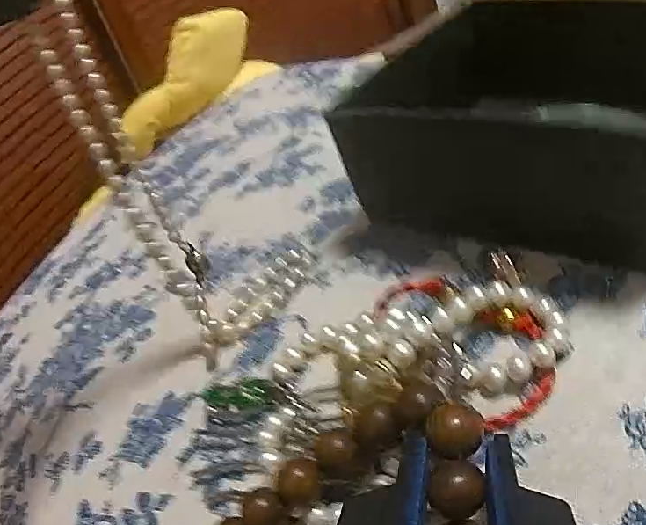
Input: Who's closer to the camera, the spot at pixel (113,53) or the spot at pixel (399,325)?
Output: Going with the spot at pixel (399,325).
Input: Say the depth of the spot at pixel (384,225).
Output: Around 0.231 m.
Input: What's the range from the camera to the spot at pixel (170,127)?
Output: The camera is 0.684 m from the spot at pixel (170,127).
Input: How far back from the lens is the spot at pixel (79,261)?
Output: I'd estimate 0.349 m.
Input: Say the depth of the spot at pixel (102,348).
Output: I'd estimate 0.258 m.
